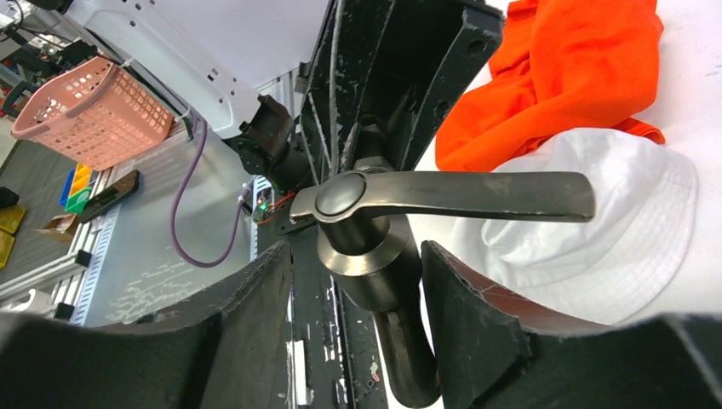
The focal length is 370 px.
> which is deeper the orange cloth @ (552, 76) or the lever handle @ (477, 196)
the orange cloth
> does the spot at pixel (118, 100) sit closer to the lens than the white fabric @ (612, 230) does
no
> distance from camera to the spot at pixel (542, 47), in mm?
about 460 millimetres
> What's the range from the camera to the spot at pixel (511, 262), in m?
about 0.347 metres
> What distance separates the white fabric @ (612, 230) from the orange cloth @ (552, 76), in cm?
about 20.8 centimetres
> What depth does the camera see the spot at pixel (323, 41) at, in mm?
about 183 millimetres
